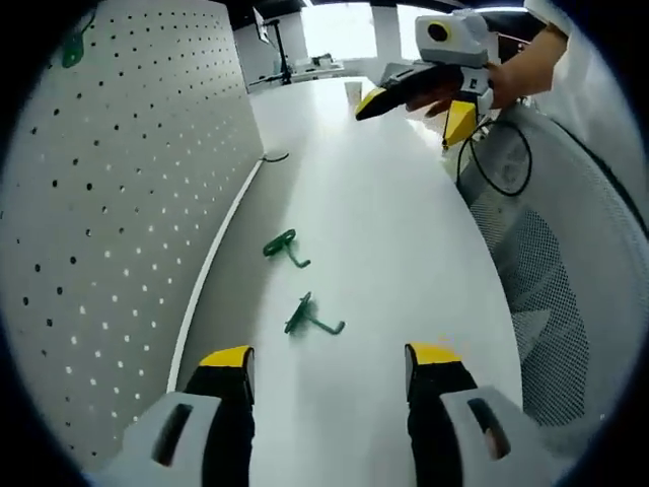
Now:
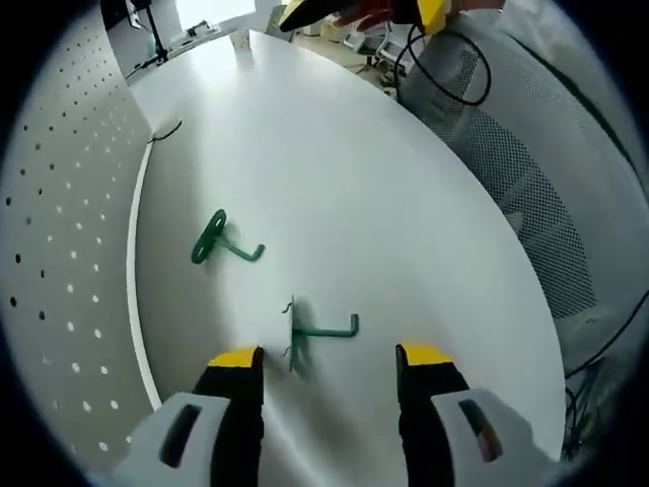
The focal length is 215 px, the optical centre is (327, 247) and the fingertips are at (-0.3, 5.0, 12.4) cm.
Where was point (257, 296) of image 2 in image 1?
[291, 288]
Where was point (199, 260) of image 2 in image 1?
[267, 253]
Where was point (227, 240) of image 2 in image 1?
[290, 250]
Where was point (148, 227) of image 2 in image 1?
[240, 222]
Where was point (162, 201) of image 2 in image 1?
[256, 207]
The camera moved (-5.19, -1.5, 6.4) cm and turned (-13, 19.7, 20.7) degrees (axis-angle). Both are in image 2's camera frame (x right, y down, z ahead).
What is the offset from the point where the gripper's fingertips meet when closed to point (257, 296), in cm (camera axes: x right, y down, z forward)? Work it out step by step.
In image 1: (291, 288)
Lens distortion: too large to triangulate
Depth by eye ≈ 13.5 cm
Right of the camera ≈ -4.7 cm
Down from the camera ≈ 3.3 cm
Offset = (right, down, depth) − fingertips = (-4.7, 3.3, 13.5) − (-0.3, 5.0, 12.4) = (-4.4, -1.7, 1.1) cm
Between the fingers? maybe
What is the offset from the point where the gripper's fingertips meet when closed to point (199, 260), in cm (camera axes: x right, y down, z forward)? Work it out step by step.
In image 1: (267, 253)
Lens distortion: too large to triangulate
Depth by eye ≈ 13.7 cm
Right of the camera ≈ -9.4 cm
Down from the camera ≈ 0.9 cm
Offset = (right, down, depth) − fingertips = (-9.4, 0.9, 13.7) − (-0.3, 5.0, 12.4) = (-9.1, -4.1, 1.3) cm
Between the fingers? no
